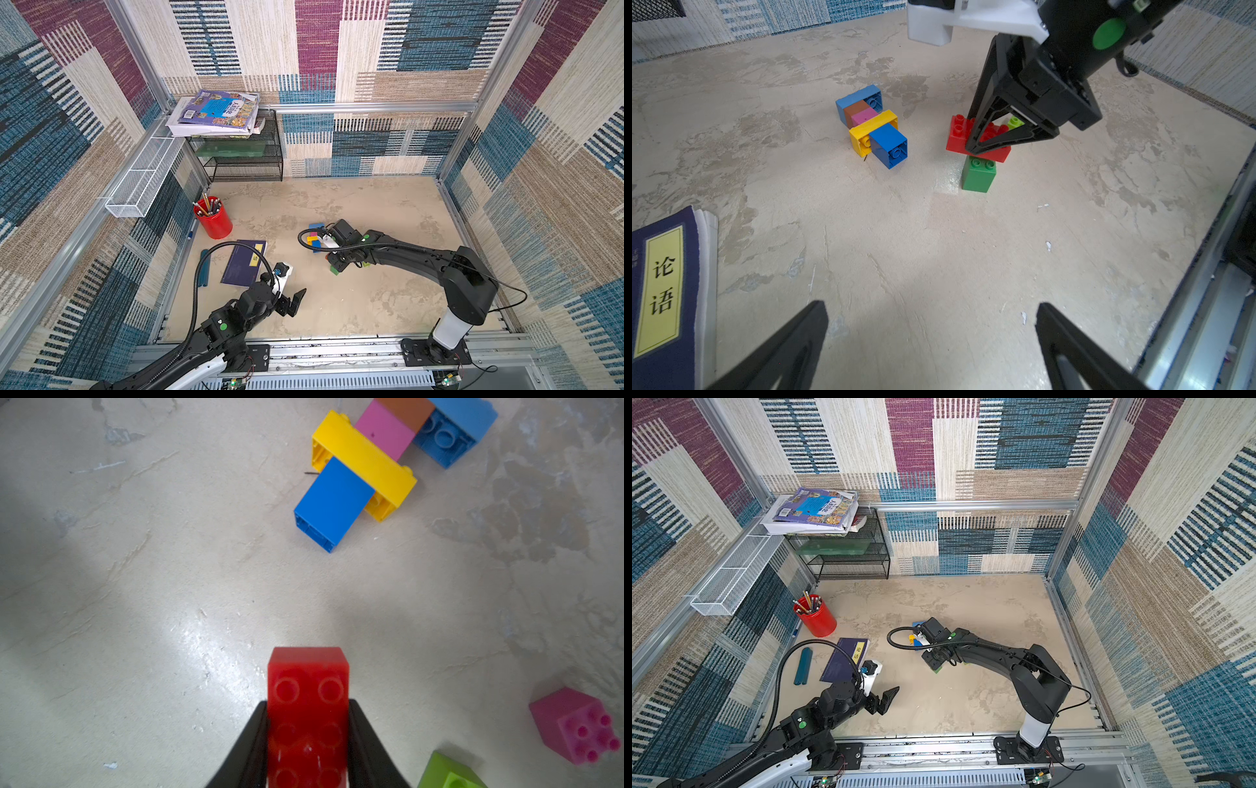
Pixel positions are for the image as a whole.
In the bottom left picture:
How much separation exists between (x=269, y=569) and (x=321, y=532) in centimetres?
5.1

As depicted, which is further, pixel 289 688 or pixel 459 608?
pixel 459 608

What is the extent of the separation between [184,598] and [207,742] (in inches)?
3.95

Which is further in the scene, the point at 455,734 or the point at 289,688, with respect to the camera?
the point at 455,734

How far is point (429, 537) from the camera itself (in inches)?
6.32

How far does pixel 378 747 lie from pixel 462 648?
5.13 inches

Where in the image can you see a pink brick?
(577, 725)

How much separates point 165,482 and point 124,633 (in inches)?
4.20

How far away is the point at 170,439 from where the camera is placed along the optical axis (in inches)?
6.22

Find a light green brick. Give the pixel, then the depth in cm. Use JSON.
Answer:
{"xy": [448, 772], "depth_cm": 14.5}

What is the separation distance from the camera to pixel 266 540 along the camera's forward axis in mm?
159

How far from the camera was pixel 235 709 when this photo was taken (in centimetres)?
16.0

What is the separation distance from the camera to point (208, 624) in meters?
0.159

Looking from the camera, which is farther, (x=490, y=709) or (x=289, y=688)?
(x=490, y=709)

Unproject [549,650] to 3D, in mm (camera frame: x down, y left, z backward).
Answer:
(41, -179, -162)

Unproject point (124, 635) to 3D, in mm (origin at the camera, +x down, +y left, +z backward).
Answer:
(30, 133, -159)

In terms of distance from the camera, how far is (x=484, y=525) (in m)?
0.161

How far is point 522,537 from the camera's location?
161 mm

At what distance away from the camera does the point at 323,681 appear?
0.085 meters
